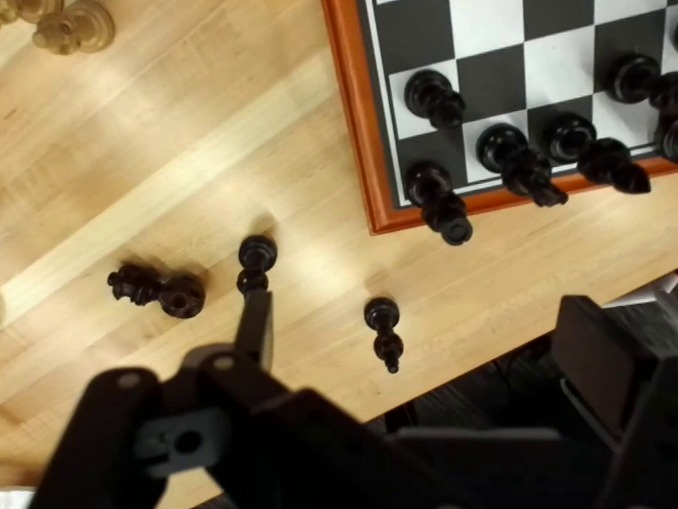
1. Please report the distance between the lens and pixel (x=129, y=254). Answer in centimetres.
Approximately 37.7 centimetres.
2. Is pixel (x=507, y=469) at a shallower depth than pixel (x=358, y=247)?
Yes.
3. How far does pixel (x=391, y=266) lie from the point of view of this shot, in centimetres?
Approximately 38.8 centimetres.
